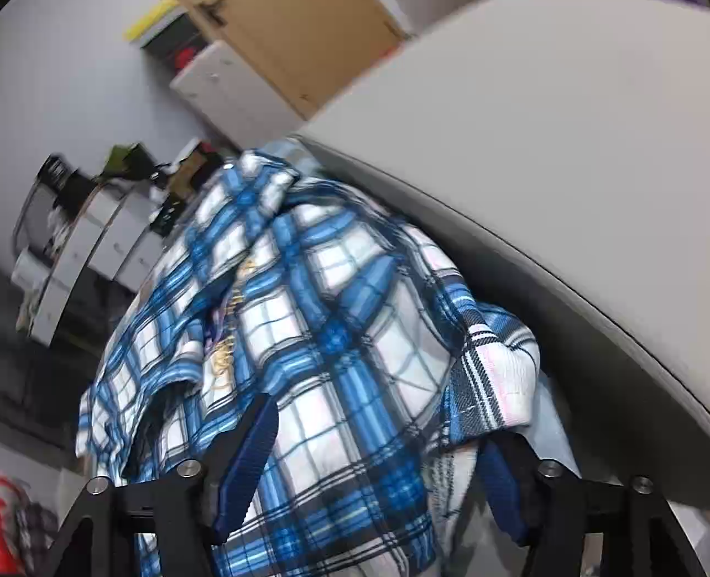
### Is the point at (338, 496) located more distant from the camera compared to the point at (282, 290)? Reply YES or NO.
NO

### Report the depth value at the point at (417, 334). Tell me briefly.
15.5 centimetres.

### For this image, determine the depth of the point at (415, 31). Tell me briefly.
Estimated at 159.2 centimetres.

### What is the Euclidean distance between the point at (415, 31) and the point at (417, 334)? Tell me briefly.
Looks like 214.4 centimetres.

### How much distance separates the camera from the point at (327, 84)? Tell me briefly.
Roughly 171.6 centimetres.

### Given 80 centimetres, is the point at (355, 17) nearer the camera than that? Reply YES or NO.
NO

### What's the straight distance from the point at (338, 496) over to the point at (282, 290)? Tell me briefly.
About 14.9 centimetres, straight-line.

